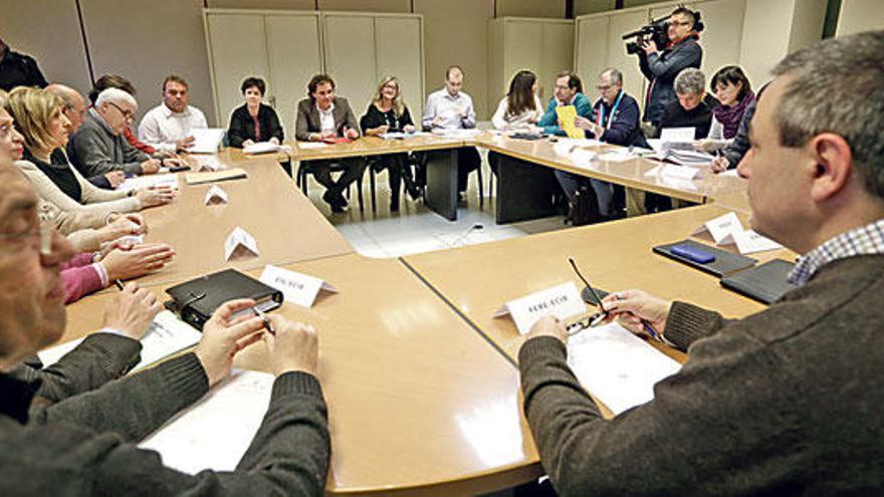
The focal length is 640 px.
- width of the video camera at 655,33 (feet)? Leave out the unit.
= 0.7
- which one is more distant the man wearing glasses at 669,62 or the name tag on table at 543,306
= man wearing glasses
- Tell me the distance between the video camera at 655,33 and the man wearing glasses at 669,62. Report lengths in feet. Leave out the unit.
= 1.4
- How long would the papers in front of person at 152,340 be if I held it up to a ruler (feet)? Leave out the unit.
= 1.0
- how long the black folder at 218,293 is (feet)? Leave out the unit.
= 0.8
